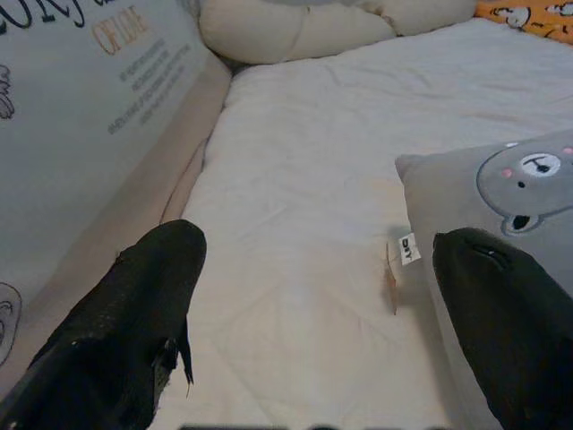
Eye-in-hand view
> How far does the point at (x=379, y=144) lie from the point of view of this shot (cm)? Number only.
58.2
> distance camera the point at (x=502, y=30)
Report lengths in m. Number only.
0.905
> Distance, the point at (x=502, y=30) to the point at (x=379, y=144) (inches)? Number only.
24.0
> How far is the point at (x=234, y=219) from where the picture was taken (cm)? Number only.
48.5
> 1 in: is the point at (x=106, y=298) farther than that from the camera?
Yes.
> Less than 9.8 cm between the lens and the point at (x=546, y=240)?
No.
